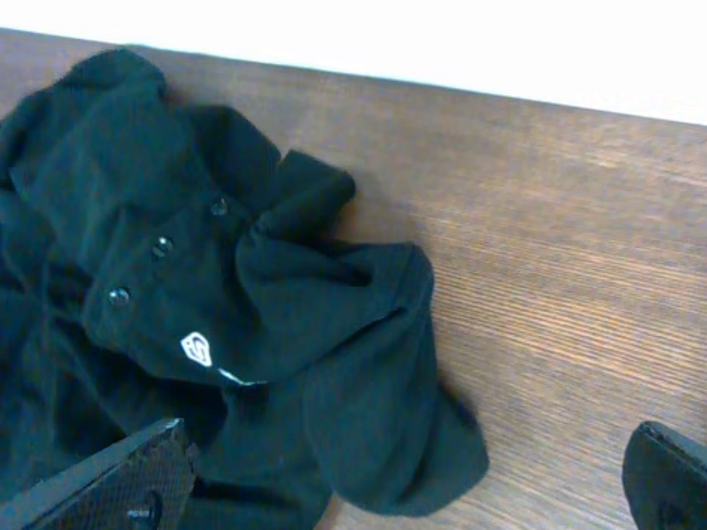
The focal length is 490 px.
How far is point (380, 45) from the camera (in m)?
0.30
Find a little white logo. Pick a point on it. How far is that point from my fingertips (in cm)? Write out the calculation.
Where the fingertips would meet: at (407, 445), depth: about 9.5 cm
Little white logo: at (195, 344), depth: about 28.9 cm
Forward = object depth - fingertip depth = 28.9 - 9.5 = 19.4 cm
Right of the fingertips: about -12.7 cm
Down from the fingertips: about 1.1 cm
Total distance = sqrt(forward^2 + right^2 + down^2) = sqrt(19.4^2 + (-12.7)^2 + 1.1^2) = 23.2 cm
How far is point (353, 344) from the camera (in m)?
0.24
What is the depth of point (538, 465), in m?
0.25
